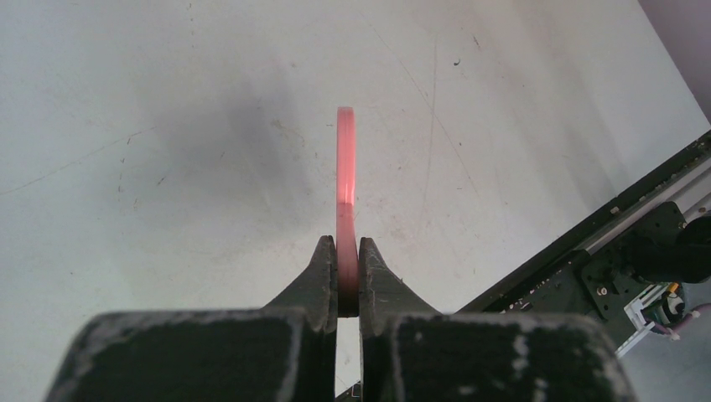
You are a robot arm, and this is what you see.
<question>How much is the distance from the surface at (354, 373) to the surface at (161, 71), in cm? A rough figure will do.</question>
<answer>approximately 35 centimetres</answer>
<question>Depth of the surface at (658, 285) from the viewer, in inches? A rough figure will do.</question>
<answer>approximately 18 inches</answer>
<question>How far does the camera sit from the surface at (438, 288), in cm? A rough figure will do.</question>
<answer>approximately 39 centimetres</answer>
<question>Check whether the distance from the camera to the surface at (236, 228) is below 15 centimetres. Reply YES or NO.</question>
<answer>NO</answer>
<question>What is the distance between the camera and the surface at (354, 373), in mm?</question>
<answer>approximately 349 millimetres</answer>
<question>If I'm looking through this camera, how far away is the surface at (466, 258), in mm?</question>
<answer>approximately 404 millimetres</answer>
